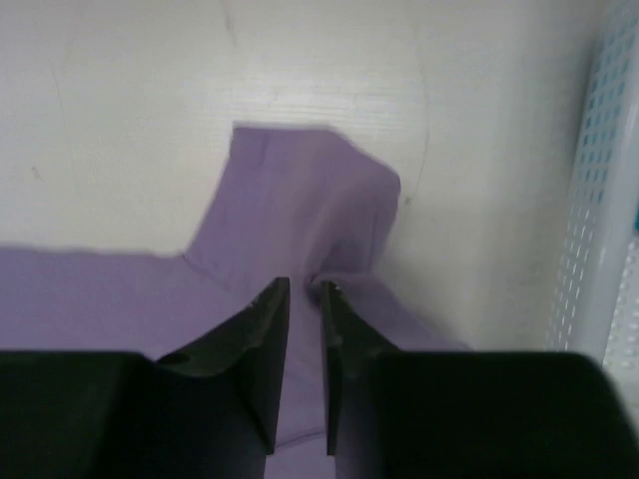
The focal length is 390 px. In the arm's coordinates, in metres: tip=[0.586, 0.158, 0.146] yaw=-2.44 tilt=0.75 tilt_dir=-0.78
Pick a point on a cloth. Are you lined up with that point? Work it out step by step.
Cloth: pixel (303, 210)
Going straight down, the gripper lands at: (324, 246)
Offset right in the image ~ -0.015 m
Offset up in the image ~ 0.024 m
Image right, in the arm's axes = (cos(yaw), sin(yaw)) = (cos(-2.44), sin(-2.44)) = (-0.764, -0.645)
Image up, in the arm's axes = (-sin(yaw), cos(yaw)) = (0.645, -0.764)
Move = offset right * image right + offset up * image up = -0.015 * (-0.764, -0.645) + 0.024 * (0.645, -0.764) = (0.027, -0.009) m
Target = tip + move = (0.586, 0.158) + (0.027, -0.009) = (0.613, 0.149) m
Length of the move = sqrt(0.027**2 + (-0.009)**2) = 0.028 m
Lined up (within 0.02 m)? 0.028 >= 0.02, so no
